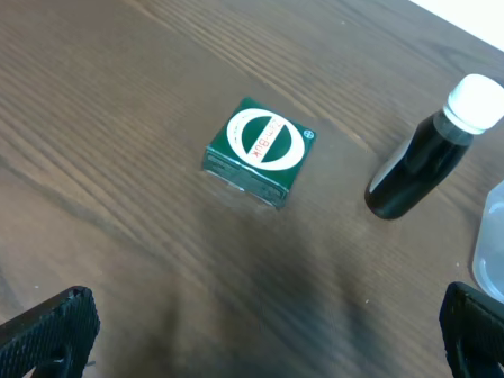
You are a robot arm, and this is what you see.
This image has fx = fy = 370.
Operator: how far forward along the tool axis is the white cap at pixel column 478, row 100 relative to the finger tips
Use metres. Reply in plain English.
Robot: The approach depth from the fingertips to the white cap at pixel column 478, row 100 is about 0.130 metres.
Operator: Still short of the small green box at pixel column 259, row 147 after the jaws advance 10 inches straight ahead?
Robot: no
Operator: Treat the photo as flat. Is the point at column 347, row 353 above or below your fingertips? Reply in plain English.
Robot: The point at column 347, row 353 appears below the fingertips in the photo.
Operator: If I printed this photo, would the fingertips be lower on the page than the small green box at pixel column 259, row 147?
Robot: Yes.
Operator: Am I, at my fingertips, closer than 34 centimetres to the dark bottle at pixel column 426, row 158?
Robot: yes
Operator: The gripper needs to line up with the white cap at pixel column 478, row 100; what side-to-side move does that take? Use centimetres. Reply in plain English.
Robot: Seen from the wrist camera, the white cap at pixel column 478, row 100 is offset from the fingertips by 12.2 centimetres right.
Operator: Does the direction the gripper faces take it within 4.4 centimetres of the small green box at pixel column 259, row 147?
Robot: yes
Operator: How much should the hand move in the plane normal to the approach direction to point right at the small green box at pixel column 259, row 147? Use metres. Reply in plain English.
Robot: The in-plane displacement from the gripper axis to the small green box at pixel column 259, row 147 amounts to 0.001 metres left and 0.021 metres down.
